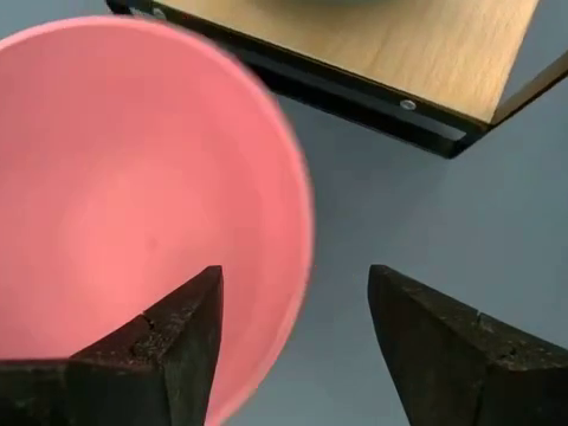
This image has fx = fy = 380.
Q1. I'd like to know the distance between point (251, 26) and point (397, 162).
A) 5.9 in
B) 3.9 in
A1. B)

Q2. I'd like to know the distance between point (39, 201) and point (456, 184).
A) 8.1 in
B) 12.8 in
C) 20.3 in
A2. A)

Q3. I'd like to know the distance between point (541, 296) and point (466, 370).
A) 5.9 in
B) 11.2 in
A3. A)

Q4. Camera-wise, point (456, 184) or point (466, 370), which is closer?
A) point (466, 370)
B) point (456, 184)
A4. A)

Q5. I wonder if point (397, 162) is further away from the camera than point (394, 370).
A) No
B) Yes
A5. B)

